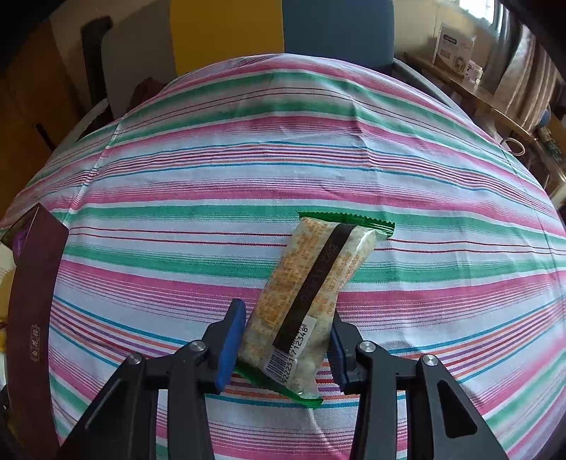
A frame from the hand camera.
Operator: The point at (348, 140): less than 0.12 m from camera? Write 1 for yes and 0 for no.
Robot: 0
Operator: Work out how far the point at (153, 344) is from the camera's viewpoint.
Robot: approx. 0.112 m
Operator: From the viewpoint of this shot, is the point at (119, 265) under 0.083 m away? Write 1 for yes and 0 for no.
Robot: 0
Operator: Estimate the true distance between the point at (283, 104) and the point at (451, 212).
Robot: approx. 0.201 m
